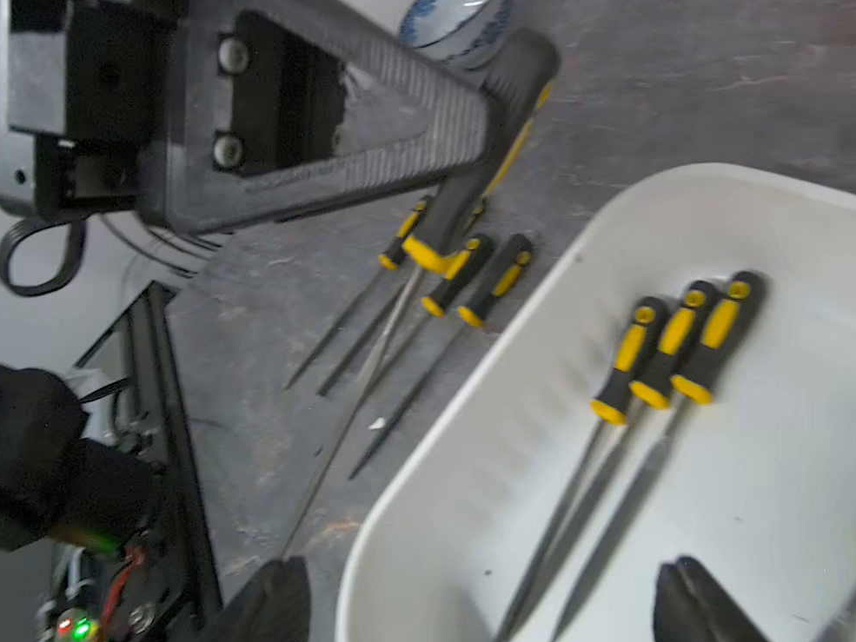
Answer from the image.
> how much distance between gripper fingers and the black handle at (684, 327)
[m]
0.200 metres.
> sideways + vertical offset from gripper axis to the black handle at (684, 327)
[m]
Right by 0.093 metres, down by 0.061 metres.
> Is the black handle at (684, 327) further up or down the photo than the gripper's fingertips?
Up.
